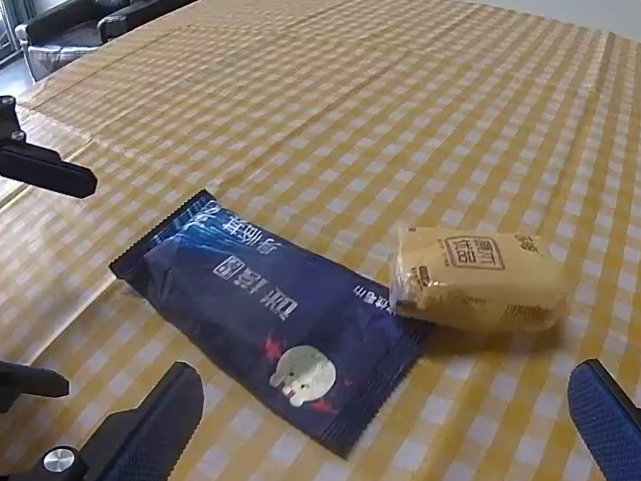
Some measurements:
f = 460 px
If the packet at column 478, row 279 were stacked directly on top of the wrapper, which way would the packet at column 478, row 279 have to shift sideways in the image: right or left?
left
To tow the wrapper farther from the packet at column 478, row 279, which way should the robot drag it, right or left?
left
